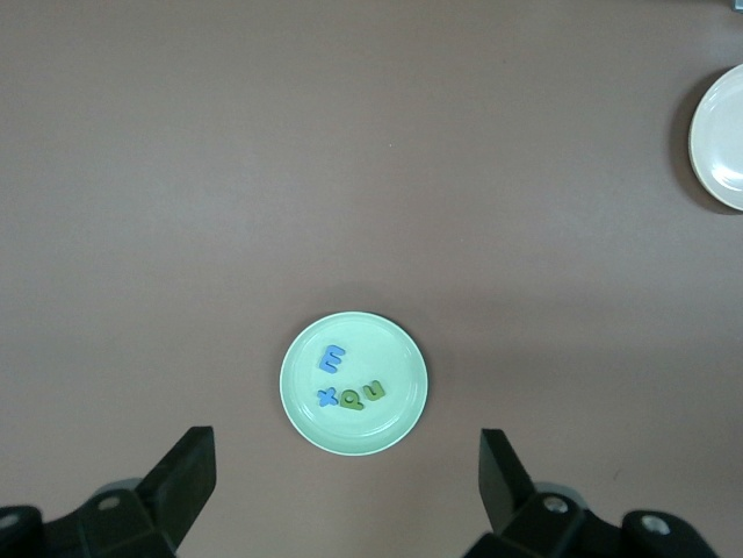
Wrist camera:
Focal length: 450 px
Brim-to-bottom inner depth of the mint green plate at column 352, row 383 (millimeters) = 20
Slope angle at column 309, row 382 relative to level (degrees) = 4
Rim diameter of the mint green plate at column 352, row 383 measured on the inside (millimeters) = 188
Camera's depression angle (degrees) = 86
